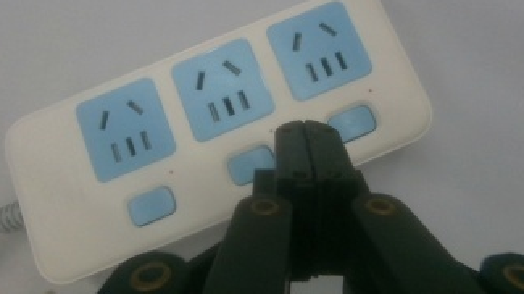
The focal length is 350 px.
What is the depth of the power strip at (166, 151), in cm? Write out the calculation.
Real size ≈ 16.3 cm
Opposite edges: (23, 210), (405, 53)
Size in the image = √((405 − 23)² + (210 − 53)²) = 413 px
Depth = focal length × real size / size in the image = 350 × 16.3 / 413 = 13.8 cm
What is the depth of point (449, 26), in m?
0.171
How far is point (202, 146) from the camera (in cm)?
13.7
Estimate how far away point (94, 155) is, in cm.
13.8
